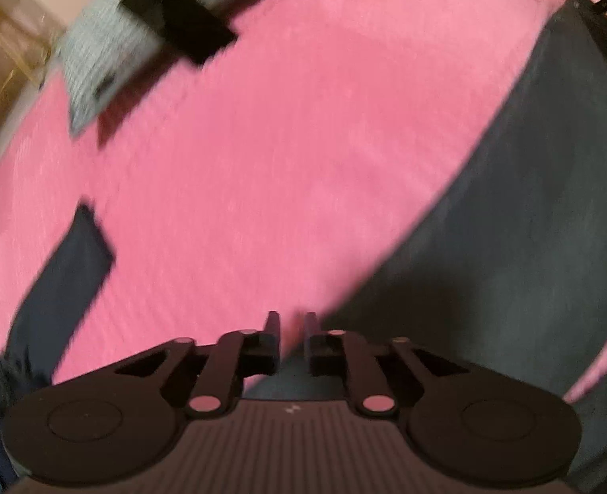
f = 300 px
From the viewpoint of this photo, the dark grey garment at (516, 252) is 14.6 centimetres away.
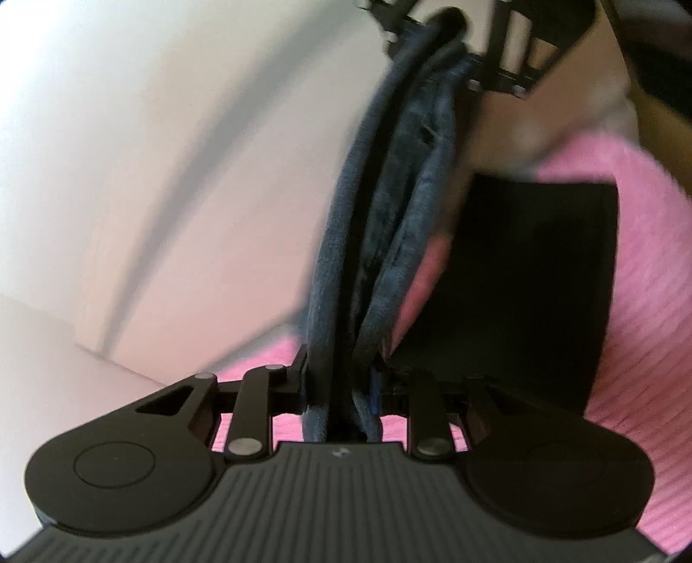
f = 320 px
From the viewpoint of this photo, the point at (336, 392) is 11.7 centimetres away.
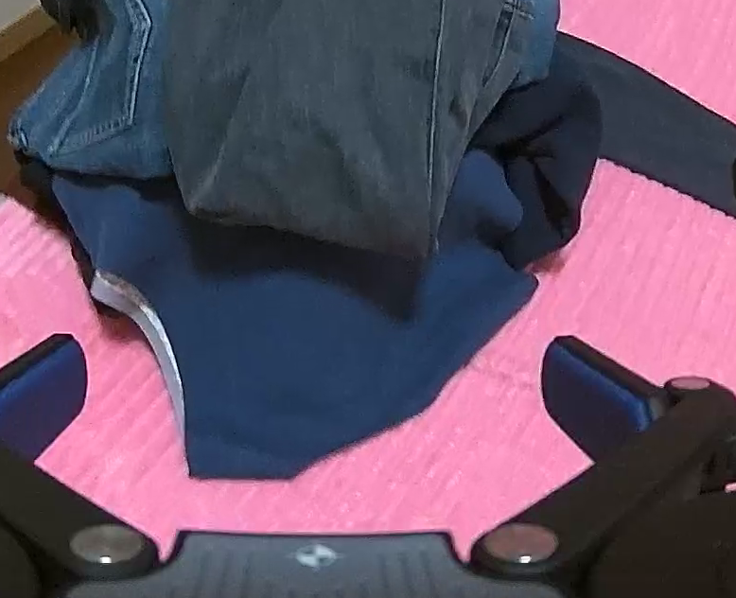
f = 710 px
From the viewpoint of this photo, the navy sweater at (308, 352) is 47.9 centimetres away.
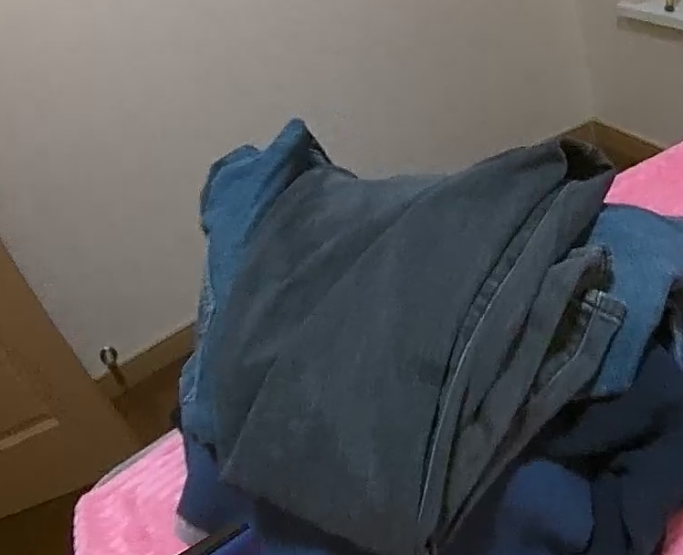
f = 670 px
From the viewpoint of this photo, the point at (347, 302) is 37.2 centimetres away.
